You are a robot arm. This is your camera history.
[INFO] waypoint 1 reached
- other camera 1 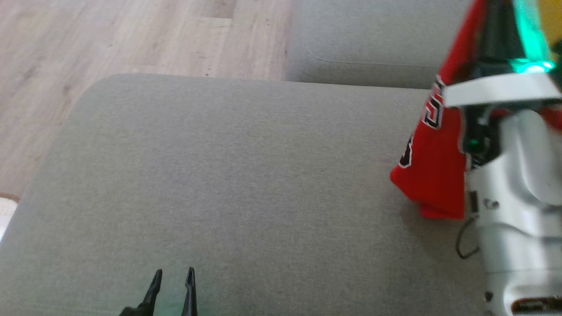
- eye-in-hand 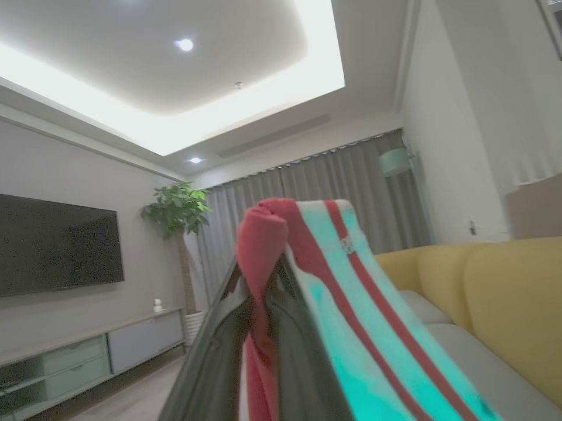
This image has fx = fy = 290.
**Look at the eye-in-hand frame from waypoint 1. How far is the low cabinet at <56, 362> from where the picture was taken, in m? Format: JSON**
{"value_m": 1.63}

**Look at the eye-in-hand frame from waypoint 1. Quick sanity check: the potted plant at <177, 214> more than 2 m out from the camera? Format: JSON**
{"value": true}

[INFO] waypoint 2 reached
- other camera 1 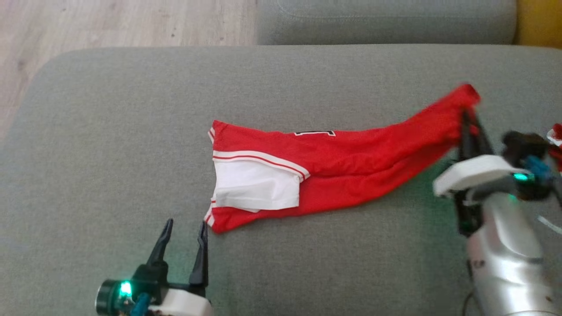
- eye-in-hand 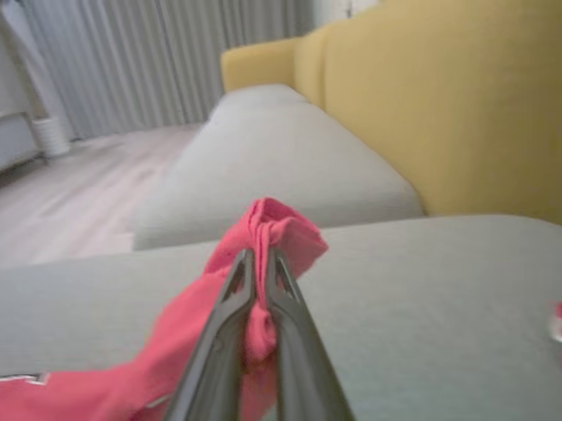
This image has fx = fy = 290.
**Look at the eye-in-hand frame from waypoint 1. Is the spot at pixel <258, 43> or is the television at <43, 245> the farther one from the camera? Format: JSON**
{"value": "spot at pixel <258, 43>"}

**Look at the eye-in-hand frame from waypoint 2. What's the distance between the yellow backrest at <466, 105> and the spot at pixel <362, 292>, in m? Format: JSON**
{"value_m": 0.36}

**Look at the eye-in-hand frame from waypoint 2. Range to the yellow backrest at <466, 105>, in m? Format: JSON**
{"value_m": 0.45}

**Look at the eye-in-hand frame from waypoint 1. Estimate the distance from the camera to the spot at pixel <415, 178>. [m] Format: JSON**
{"value_m": 3.46}

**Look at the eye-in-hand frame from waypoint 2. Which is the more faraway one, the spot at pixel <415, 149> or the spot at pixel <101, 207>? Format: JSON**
{"value": "spot at pixel <101, 207>"}

